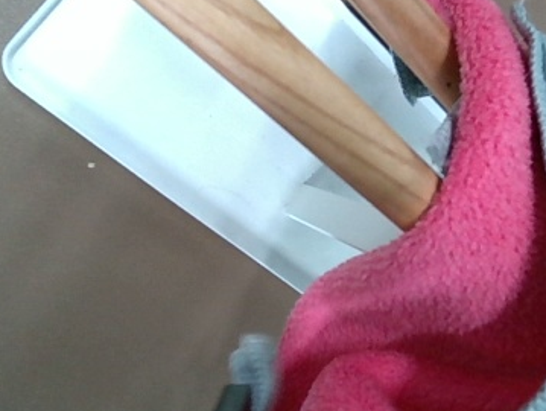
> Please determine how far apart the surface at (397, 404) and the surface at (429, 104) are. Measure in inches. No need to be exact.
I get 7 inches.
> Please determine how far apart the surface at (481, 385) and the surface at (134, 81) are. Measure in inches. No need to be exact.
I get 6 inches.
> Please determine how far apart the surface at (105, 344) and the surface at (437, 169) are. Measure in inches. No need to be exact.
I get 6 inches.
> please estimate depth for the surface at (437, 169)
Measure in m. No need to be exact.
It's 0.12 metres away.
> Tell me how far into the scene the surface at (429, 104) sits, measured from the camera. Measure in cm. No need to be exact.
Around 26 centimetres.
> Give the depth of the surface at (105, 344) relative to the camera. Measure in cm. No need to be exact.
Roughly 24 centimetres from the viewpoint.
